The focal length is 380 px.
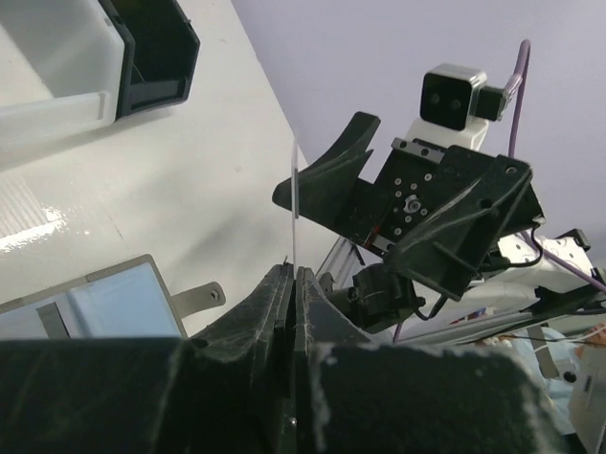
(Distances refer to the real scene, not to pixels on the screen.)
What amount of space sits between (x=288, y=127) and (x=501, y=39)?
0.41m

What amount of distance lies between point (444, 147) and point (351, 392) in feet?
0.95

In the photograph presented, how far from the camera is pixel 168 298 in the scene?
0.31 metres

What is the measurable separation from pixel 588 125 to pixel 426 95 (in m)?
0.57

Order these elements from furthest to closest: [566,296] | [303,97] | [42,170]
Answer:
[303,97] → [566,296] → [42,170]

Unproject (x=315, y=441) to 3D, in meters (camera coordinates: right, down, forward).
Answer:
(0.001, 0.016, 0.028)

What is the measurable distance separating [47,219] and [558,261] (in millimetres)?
517

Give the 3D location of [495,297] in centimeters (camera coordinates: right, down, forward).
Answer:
(26.0, 9.5, 50.1)

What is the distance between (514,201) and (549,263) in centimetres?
25.9

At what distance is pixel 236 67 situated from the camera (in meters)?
0.64

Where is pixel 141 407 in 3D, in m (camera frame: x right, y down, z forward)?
(-0.013, 0.015, 0.030)

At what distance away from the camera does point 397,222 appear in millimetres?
291

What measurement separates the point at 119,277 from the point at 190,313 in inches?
2.75

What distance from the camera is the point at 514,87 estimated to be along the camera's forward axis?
0.28m

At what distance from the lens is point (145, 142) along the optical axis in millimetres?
377

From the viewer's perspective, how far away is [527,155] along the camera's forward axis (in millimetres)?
698

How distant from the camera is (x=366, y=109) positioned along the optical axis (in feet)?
2.43

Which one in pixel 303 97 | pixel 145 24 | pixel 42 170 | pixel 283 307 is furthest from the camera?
pixel 303 97

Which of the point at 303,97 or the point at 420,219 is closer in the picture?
the point at 420,219

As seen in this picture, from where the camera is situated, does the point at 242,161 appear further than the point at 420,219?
Yes

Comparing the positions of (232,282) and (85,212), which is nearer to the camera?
(85,212)

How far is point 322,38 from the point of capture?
72.2 centimetres

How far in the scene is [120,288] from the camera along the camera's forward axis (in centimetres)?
27.9
